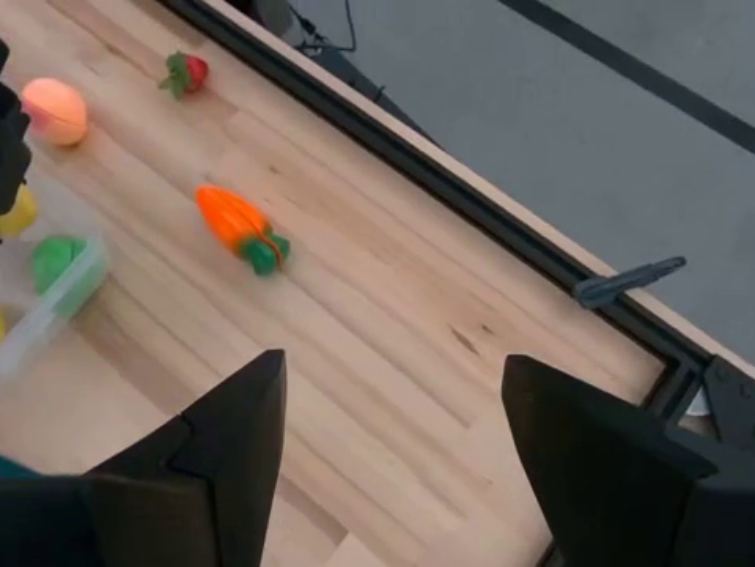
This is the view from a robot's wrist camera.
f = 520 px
Q1. Nudging the small strawberry located at (x=184, y=65) so it sits further from the image's vertical centre line means moving it which way, right or left?
A1. Left

Q2. Is nudging the small strawberry located at (x=184, y=65) to the left in the camera frame the way to close the gap between it and the gripper?
A2. No

